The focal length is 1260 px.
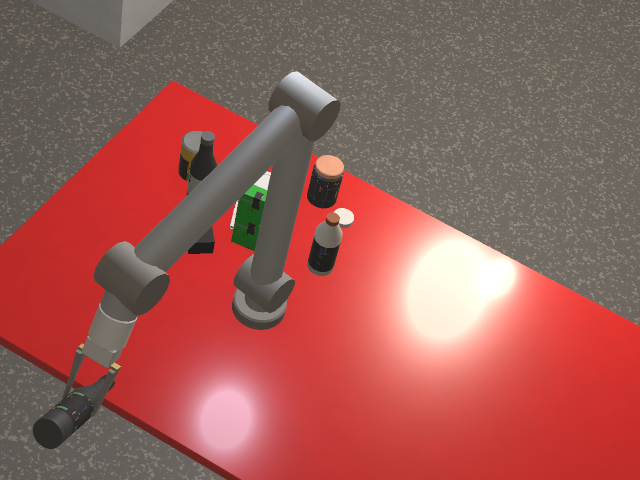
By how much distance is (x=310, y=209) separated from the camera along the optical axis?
303.4cm

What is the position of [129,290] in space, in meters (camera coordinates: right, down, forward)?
(-0.330, 0.087, 2.186)

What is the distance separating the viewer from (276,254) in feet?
8.59

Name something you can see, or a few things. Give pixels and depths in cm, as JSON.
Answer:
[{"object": "bottle", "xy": [325, 246], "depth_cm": 282.7}, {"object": "cap", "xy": [345, 217], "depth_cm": 301.7}]

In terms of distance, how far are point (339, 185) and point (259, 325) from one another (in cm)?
43.4

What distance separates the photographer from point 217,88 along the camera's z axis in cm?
425.7

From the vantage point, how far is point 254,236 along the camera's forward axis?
2883 mm

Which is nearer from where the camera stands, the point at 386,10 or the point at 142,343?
the point at 142,343

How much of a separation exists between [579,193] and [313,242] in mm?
1642

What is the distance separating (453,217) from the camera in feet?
13.31

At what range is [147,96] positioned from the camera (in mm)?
4176

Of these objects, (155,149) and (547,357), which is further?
(155,149)

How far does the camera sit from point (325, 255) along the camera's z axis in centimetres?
285.0

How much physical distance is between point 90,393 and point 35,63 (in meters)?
2.09

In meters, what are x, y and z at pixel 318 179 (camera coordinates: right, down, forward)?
(-0.004, -0.142, 2.969)

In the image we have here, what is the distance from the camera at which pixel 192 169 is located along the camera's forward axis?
9.409 feet

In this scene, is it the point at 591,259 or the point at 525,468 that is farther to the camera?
the point at 591,259

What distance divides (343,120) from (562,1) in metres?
1.19
